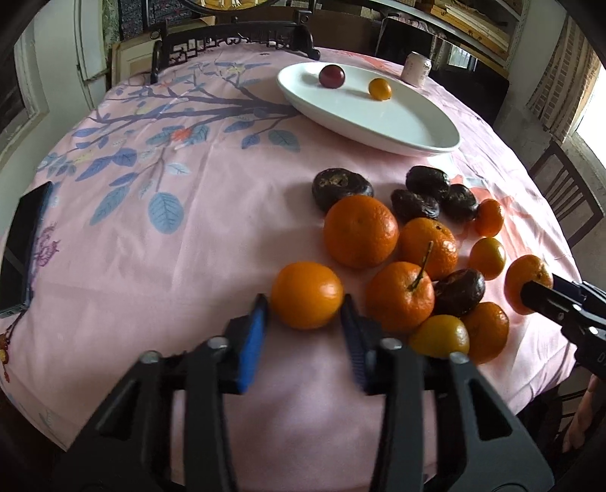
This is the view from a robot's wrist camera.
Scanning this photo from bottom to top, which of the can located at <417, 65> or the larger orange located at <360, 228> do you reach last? the can
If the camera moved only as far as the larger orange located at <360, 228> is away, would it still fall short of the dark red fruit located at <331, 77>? yes
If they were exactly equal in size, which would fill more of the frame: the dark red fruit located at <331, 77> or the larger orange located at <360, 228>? the larger orange
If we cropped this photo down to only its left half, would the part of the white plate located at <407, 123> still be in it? no
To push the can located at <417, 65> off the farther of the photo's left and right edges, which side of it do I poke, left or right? right
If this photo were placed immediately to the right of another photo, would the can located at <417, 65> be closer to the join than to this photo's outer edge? no
